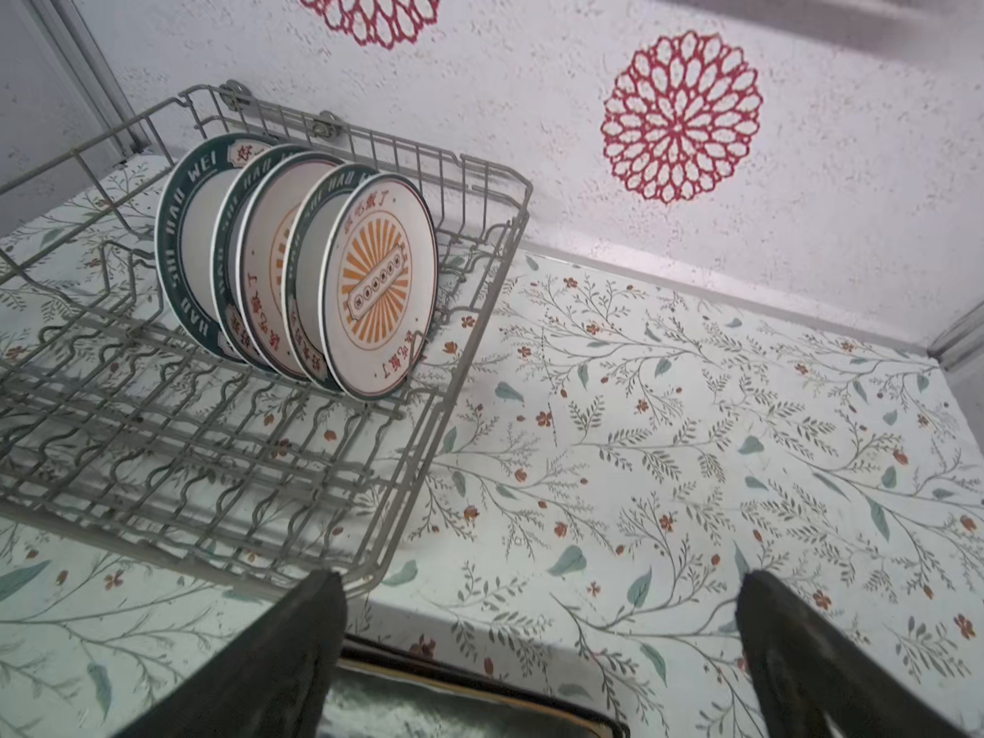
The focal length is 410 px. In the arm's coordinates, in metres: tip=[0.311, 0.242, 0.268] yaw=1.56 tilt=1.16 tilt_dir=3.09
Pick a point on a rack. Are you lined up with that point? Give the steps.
Rack: at (242, 478)
Where the gripper would land if lowered vertically: (505, 682)
Gap right in the image: about -0.217 m
Gap up in the image: about 0.124 m
Image right, in the arm's axes = (cos(yaw), sin(yaw)) = (cos(1.56), sin(1.56)) = (0.011, 1.000)
Image up, in the arm's axes = (-sin(yaw), cos(yaw)) = (-1.000, 0.011)
Move = gap right * image right + gap up * image up = -0.217 * (0.011, 1.000) + 0.124 * (-1.000, 0.011) = (-0.126, -0.216) m
Target = tip + move = (0.311, 0.242) + (-0.126, -0.216) = (0.185, 0.026) m
Length of the move = sqrt((-0.126)^2 + (-0.216)^2) = 0.250 m
Lined up (within 0.02 m)? 0.250 >= 0.02, so no
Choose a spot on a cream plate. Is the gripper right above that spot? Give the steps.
Cream plate: at (377, 290)
Where the gripper would land if lowered vertically: (505, 682)
Gap right in the image: about -0.126 m
Gap up in the image: about 0.252 m
Image right, in the arm's axes = (cos(yaw), sin(yaw)) = (cos(1.56), sin(1.56)) = (0.011, 1.000)
Image up, in the arm's axes = (-sin(yaw), cos(yaw)) = (-1.000, 0.011)
Move = gap right * image right + gap up * image up = -0.126 * (0.011, 1.000) + 0.252 * (-1.000, 0.011) = (-0.253, -0.123) m
Target = tip + move = (0.311, 0.242) + (-0.253, -0.123) = (0.058, 0.119) m
Length of the move = sqrt((-0.253)^2 + (-0.123)^2) = 0.281 m
Lined up (within 0.02 m)? 0.281 >= 0.02, so no
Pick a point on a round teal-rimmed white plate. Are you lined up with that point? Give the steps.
Round teal-rimmed white plate: at (205, 173)
Where the gripper would land if lowered vertically: (505, 682)
Gap right in the image: about -0.230 m
Gap up in the image: about 0.263 m
Image right, in the arm's axes = (cos(yaw), sin(yaw)) = (cos(1.56), sin(1.56)) = (0.011, 1.000)
Image up, in the arm's axes = (-sin(yaw), cos(yaw)) = (-1.000, 0.011)
Move = gap right * image right + gap up * image up = -0.230 * (0.011, 1.000) + 0.263 * (-1.000, 0.011) = (-0.266, -0.227) m
Target = tip + move = (0.311, 0.242) + (-0.266, -0.227) = (0.045, 0.015) m
Length of the move = sqrt((-0.266)^2 + (-0.227)^2) = 0.350 m
Lined up (within 0.02 m)? 0.350 >= 0.02, so no
